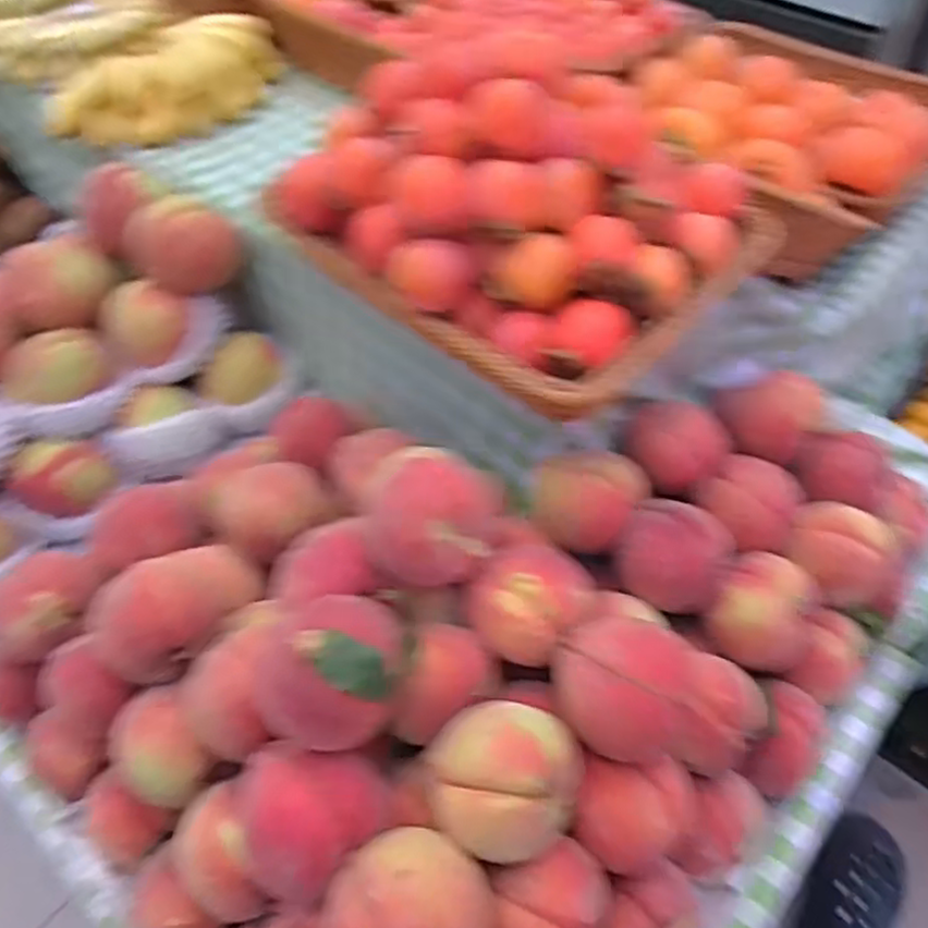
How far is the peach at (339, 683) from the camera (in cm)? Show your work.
Endpoints: (330, 595), (329, 751)
True span ≈ 8.2 cm
Span in pixels = √((330 − 329)² + (751 − 595)²) = 156 px
Focal length ≈ 750 px
Depth = focal length × true span / span in pixels = 750 × 8.2 / 156 = 39.4 cm
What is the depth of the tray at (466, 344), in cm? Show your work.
Endpoints: (265, 216), (785, 232)
True span ≈ 35.7 cm
Span in pixels = √((785 − 265)² + (232 − 216)²) = 520 px
Depth = focal length × true span / span in pixels = 750 × 35.7 / 520 = 51.5 cm
